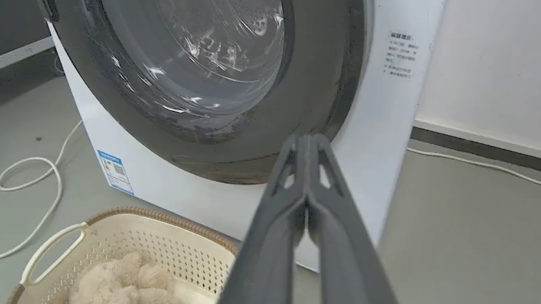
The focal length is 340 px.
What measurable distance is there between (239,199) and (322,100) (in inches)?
12.12

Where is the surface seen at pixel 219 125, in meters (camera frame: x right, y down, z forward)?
(-0.071, -0.038, 0.483)

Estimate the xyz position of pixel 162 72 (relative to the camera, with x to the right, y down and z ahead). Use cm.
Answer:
(-17.3, -12.9, 55.2)

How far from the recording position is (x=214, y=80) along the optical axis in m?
0.518

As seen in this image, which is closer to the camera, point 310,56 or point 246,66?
point 310,56

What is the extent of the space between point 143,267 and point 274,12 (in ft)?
1.522

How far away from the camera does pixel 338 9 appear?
295mm

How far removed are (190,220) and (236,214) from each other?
15.4cm

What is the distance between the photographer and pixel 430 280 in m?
0.646

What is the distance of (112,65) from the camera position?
1.730 ft

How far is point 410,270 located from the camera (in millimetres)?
666

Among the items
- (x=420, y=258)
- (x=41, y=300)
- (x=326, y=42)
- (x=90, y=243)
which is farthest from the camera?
(x=420, y=258)

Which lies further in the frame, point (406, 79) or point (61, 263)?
point (61, 263)

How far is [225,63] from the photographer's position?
48.9 cm

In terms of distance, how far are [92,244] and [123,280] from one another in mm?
96

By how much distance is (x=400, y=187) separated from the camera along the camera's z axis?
2.746 feet

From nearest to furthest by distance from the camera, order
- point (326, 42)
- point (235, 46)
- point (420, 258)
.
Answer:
1. point (326, 42)
2. point (235, 46)
3. point (420, 258)

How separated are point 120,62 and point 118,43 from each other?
0.029 m

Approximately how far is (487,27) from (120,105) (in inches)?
30.59

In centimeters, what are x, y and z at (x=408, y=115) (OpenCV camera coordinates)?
(15.3, -4.1, 36.3)

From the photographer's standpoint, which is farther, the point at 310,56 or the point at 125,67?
the point at 125,67

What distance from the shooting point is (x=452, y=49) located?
0.774 meters

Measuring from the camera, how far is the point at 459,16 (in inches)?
28.53
